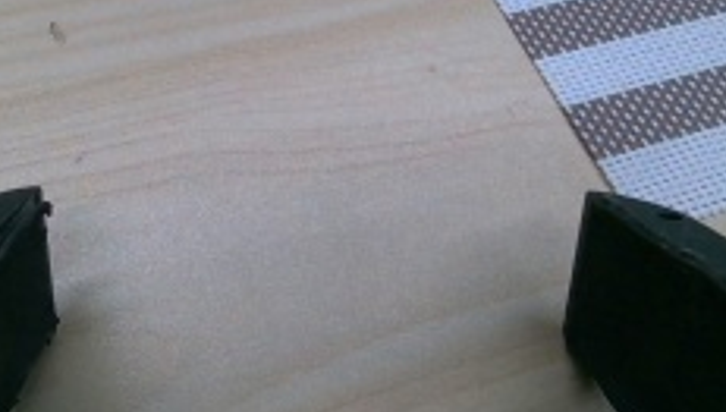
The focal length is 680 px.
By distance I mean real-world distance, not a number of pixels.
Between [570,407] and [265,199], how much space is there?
55mm

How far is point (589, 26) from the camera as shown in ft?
0.46

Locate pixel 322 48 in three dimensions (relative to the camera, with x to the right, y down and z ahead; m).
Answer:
(-0.008, -0.030, 0.129)

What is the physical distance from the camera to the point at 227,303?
0.339ft

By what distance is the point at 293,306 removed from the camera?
105 millimetres

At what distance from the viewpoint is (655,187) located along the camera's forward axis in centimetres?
12.4

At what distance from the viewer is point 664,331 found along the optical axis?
0.08m

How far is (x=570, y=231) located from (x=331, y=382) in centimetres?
4.7

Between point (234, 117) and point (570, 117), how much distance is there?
60 mm

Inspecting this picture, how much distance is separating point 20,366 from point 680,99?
0.12m

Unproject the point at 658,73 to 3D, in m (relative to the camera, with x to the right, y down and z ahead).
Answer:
(0.054, -0.025, 0.136)

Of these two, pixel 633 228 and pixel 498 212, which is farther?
pixel 498 212

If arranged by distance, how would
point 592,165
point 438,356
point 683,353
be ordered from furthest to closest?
point 592,165, point 438,356, point 683,353

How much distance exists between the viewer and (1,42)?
4.72 inches

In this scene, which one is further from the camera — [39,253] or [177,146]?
[177,146]

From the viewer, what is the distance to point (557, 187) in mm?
121

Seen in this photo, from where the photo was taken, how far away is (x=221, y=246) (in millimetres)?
107

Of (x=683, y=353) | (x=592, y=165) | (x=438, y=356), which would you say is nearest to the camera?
(x=683, y=353)

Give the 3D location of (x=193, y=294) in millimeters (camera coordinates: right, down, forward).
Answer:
(-26, 14, 103)

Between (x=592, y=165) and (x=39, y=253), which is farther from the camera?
(x=592, y=165)

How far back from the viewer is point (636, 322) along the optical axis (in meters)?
0.08
